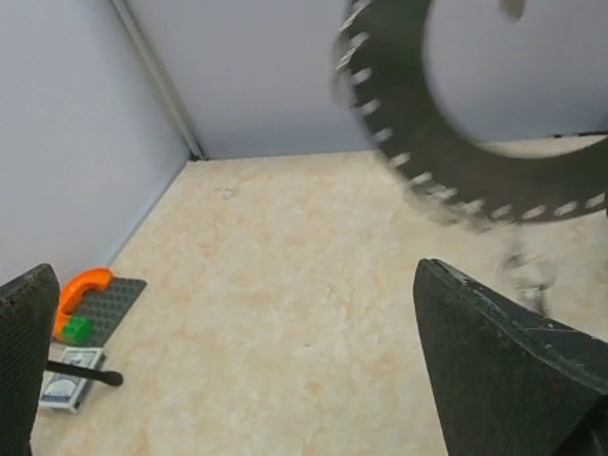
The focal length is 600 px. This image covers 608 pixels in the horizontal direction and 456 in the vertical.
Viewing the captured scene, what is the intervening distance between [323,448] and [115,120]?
0.657 metres

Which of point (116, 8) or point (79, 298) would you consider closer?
point (79, 298)

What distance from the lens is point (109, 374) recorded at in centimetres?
72.8

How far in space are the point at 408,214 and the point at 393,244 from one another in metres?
0.059

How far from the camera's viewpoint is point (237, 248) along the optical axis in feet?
2.870

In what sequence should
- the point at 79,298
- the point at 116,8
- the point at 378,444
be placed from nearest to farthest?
the point at 378,444, the point at 79,298, the point at 116,8

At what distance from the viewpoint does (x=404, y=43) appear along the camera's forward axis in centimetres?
18.6

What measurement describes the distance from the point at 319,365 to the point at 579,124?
51.6 centimetres

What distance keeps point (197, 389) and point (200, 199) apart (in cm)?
39.4

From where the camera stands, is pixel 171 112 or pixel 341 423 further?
pixel 171 112

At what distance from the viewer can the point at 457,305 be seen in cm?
12.4

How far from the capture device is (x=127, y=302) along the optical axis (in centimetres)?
85.2

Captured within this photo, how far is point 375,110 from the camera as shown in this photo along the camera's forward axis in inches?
7.72

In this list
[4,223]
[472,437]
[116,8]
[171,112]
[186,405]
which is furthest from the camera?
[171,112]

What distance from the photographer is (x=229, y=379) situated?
2.280 ft

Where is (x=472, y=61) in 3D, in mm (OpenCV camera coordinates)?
(235, -237, 860)

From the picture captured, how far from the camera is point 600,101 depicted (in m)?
0.841

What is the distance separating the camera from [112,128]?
98.6cm

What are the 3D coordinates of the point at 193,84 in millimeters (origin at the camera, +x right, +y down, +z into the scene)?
(-202, -261, 1059)

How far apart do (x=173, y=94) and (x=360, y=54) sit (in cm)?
95.7

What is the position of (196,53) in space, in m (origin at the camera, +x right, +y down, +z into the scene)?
(-0.188, -0.304, 1.007)

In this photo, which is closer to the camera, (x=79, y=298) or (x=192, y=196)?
(x=79, y=298)

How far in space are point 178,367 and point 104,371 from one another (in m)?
0.093
